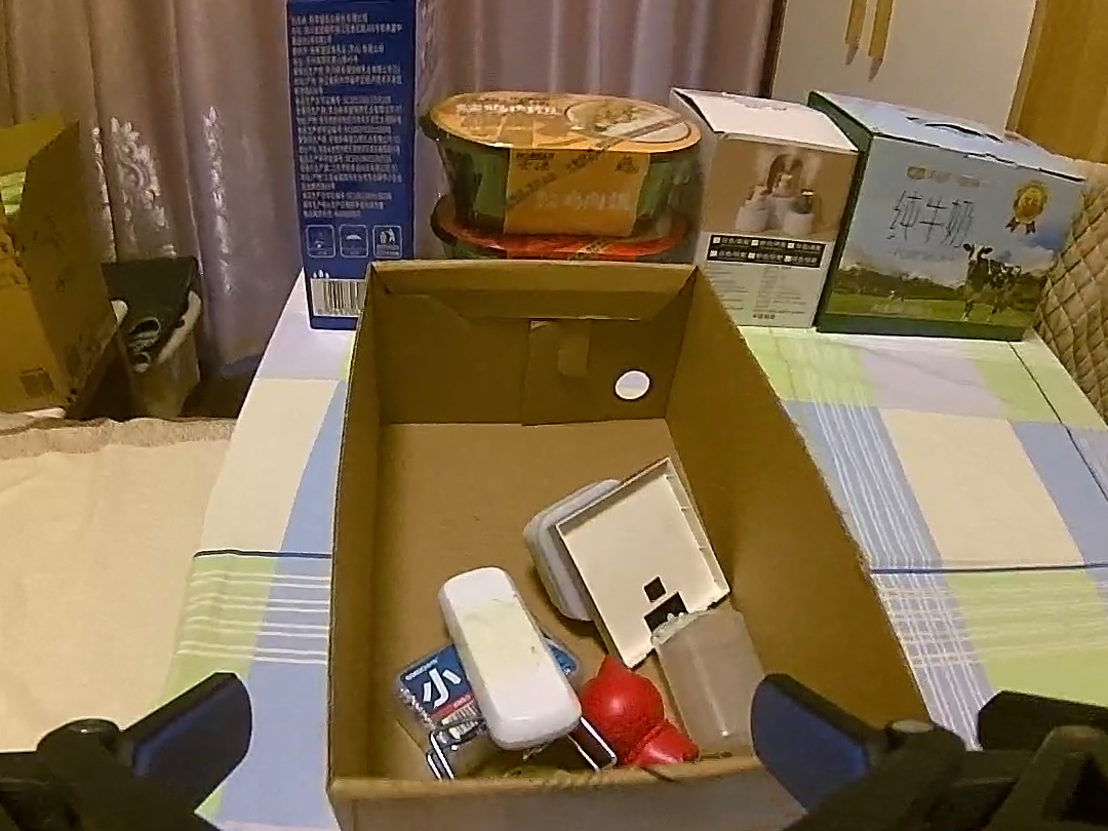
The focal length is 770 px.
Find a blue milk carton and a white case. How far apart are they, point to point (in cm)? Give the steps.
Blue milk carton: at (364, 64), depth ≈ 45.9 cm
White case: at (529, 703), depth ≈ 31.7 cm
Difference across the image ≈ 39.7 cm
Depth difference = 45.9 - 31.7 = 14.2 cm
Total distance = √(difference across the image² + depth difference²) = √(39.7² + 14.2²) = 42.2 cm
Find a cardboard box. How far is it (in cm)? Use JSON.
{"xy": [483, 406], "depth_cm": 52.9}
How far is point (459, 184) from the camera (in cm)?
54.5
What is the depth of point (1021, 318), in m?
0.660
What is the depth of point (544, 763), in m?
0.340
